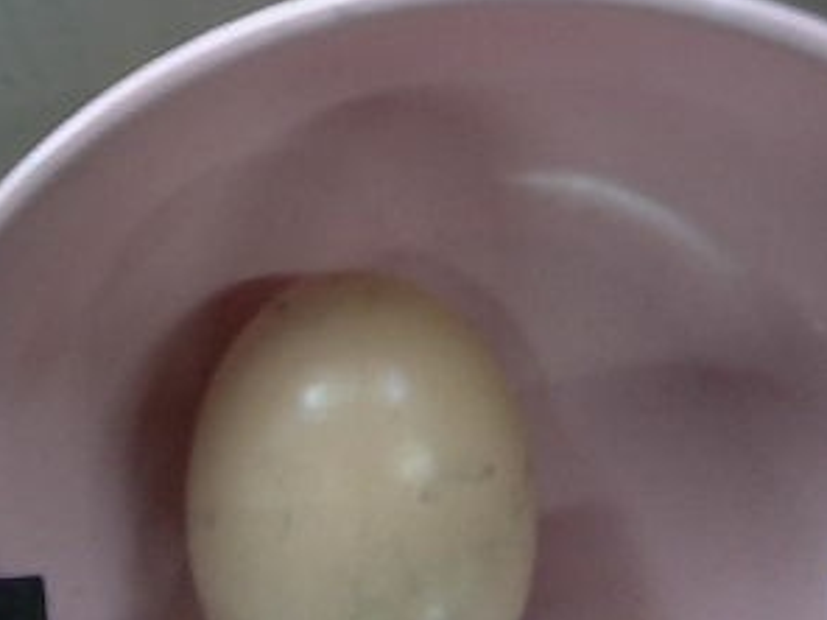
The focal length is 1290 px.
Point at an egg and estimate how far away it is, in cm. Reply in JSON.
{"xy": [356, 506], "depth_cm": 14.9}
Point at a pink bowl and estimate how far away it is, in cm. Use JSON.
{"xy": [775, 249], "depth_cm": 15.5}
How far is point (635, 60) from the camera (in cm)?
13.2
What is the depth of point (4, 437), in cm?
14.7
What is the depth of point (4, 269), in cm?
13.0
